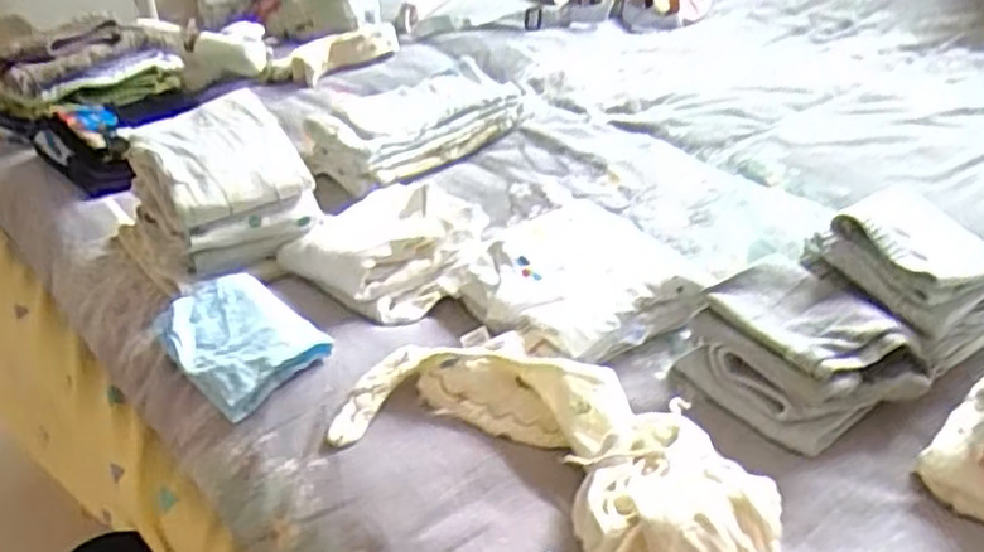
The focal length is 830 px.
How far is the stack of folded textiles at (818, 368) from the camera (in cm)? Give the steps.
Opposite edges: (706, 288), (869, 412)
Actual size ≈ 14.9 cm
Size in the image = √((869 − 706)² + (412 − 288)²) = 205 px
Distance = focal length × actual size ÷ size in the image = 830 × 14.9 ÷ 205 = 60.3 cm
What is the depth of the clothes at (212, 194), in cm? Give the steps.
Opposite edges: (141, 235), (310, 170)
Actual size ≈ 15.4 cm
Size in the image = √((310 − 141)² + (235 − 170)²) = 181 px
Distance = focal length × actual size ÷ size in the image = 830 × 15.4 ÷ 181 = 70.6 cm
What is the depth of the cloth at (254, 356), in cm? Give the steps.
Opposite edges: (196, 284), (281, 386)
Actual size ≈ 10.0 cm
Size in the image = √((281 − 196)² + (386 − 284)²) = 133 px
Distance = focal length × actual size ÷ size in the image = 830 × 10.0 ÷ 133 = 62.4 cm
